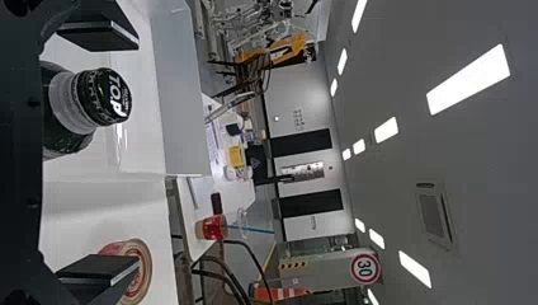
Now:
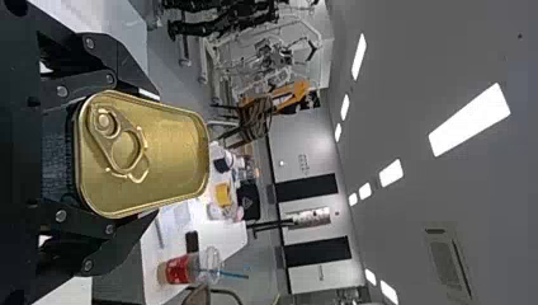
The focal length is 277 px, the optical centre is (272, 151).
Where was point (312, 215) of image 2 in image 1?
[306, 169]
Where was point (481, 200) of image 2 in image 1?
[471, 157]
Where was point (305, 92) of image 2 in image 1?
[302, 45]
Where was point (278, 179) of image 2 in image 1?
[273, 134]
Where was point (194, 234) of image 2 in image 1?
[217, 195]
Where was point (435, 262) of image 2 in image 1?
[422, 213]
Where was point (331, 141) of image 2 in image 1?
[327, 96]
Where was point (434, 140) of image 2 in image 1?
[432, 99]
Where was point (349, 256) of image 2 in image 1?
[341, 207]
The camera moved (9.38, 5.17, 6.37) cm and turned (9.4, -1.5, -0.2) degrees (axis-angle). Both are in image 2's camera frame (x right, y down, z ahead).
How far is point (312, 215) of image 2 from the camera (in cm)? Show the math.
In image 1: (306, 169)
Lens distortion: small
Corrected for the turn = (306, 169) rotated by (-9.4, 1.5, 0.2) degrees = (314, 216)
Disparity in x = 314 − 312 = 2 px, too small to triangulate
Depth ≈ 849.0 cm
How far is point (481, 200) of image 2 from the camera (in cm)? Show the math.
In image 1: (471, 157)
Lens distortion: small
Corrected for the turn = (471, 157) rotated by (-9.4, 1.5, 0.2) degrees = (486, 204)
Disparity in x = 486 − 481 = 5 px, too small to triangulate
Depth ≈ 255.8 cm
